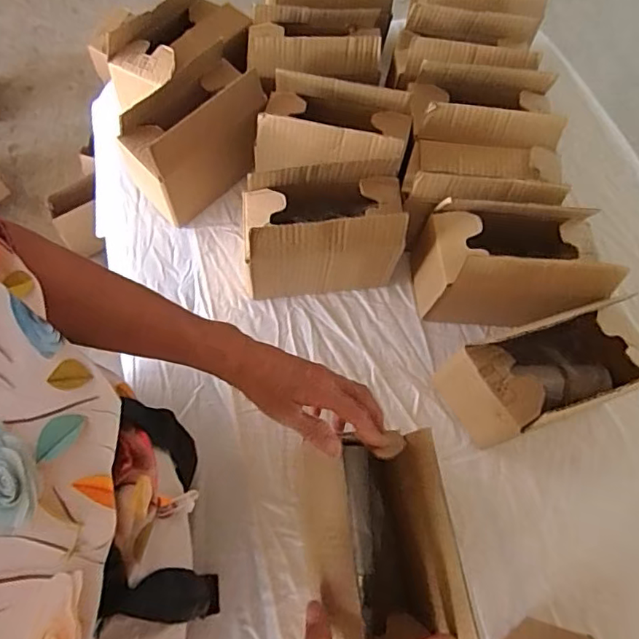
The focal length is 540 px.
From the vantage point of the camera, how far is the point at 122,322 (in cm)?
41.0

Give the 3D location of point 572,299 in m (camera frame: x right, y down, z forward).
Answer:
(0.275, -0.026, 0.605)

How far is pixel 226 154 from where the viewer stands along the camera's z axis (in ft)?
2.33

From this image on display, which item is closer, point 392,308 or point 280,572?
point 280,572

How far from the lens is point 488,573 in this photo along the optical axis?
2.027 ft

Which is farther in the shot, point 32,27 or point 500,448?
point 32,27

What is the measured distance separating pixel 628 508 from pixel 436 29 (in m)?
0.65

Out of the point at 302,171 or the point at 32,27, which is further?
the point at 32,27

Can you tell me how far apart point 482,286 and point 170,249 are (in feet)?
1.33

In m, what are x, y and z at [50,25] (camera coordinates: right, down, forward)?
(-0.935, -1.021, 1.726)

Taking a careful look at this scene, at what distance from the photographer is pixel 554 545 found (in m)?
0.64

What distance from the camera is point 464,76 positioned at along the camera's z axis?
0.69 meters

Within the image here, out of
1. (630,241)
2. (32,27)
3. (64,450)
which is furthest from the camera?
(32,27)

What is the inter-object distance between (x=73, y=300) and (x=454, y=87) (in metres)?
0.57

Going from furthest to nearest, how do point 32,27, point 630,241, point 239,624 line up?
point 32,27
point 630,241
point 239,624

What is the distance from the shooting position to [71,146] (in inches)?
61.53

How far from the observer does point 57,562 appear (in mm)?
245

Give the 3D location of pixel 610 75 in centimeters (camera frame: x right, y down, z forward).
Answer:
(101.2, -85.6, 183.2)

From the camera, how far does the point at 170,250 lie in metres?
0.73

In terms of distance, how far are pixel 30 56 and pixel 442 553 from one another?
191.8cm

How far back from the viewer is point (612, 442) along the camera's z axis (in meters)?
0.67

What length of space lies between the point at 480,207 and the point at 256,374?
0.33 metres

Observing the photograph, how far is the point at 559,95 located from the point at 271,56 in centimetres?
44.0
